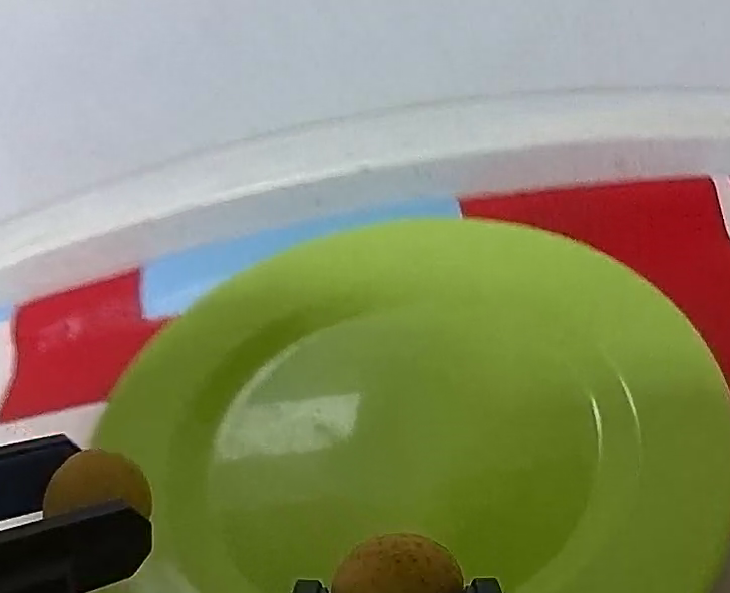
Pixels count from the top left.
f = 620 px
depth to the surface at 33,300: 31 cm.
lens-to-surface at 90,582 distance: 11 cm.
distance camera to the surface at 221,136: 29 cm.
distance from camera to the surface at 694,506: 14 cm.
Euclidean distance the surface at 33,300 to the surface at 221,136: 14 cm.
